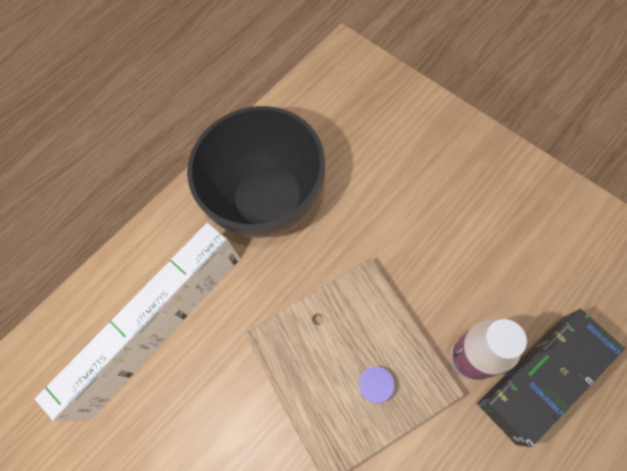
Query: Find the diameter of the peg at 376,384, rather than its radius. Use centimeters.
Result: 3.2
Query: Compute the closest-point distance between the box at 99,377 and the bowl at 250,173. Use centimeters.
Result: 0.5
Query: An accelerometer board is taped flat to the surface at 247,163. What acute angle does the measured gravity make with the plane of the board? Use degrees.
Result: 44
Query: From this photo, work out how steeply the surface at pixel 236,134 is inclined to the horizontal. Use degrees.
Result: 76
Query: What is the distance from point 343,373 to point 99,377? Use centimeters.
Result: 22.9
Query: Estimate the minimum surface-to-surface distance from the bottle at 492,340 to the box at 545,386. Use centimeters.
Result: 0.9
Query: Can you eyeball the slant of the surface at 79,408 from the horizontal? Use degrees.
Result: 90
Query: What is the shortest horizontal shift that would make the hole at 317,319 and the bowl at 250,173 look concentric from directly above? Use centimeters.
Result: 16.0
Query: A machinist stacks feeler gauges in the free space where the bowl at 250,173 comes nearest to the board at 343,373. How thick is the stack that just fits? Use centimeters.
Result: 6.8
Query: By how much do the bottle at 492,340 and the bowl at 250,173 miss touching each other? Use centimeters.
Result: 19.0
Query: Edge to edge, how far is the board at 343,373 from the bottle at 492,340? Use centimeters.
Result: 0.9
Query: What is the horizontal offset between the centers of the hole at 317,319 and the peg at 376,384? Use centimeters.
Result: 8.6
